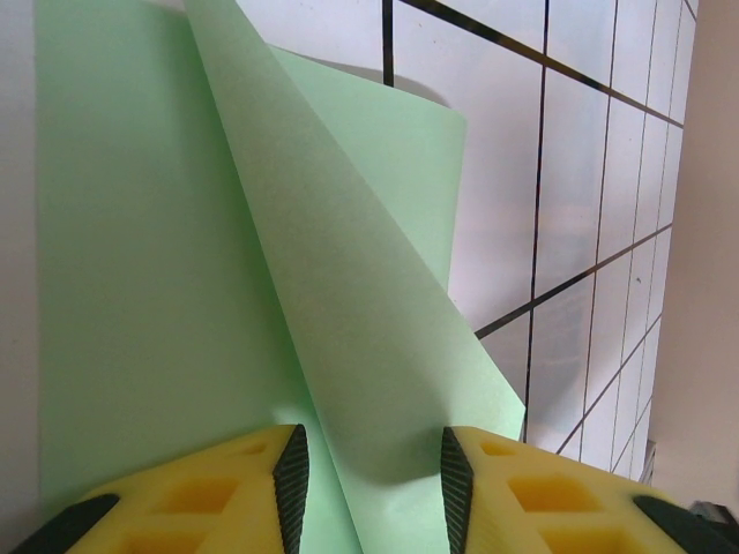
pixel <208, 356> or pixel <525, 73> nearer to camera
pixel <208, 356>

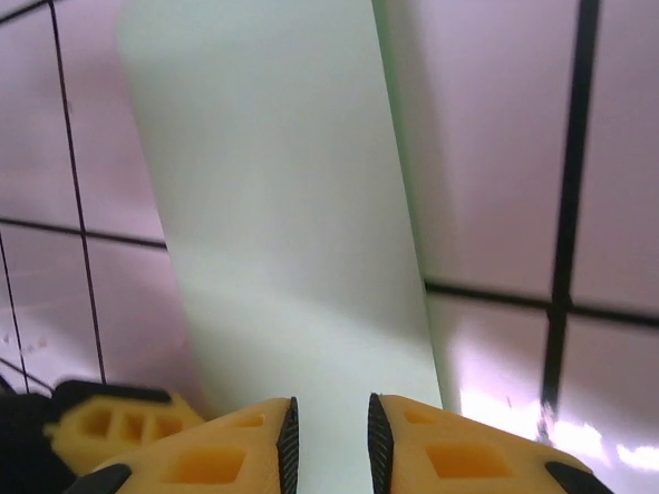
pixel <88, 137> or pixel <387, 284> nearer to camera
pixel <387, 284>

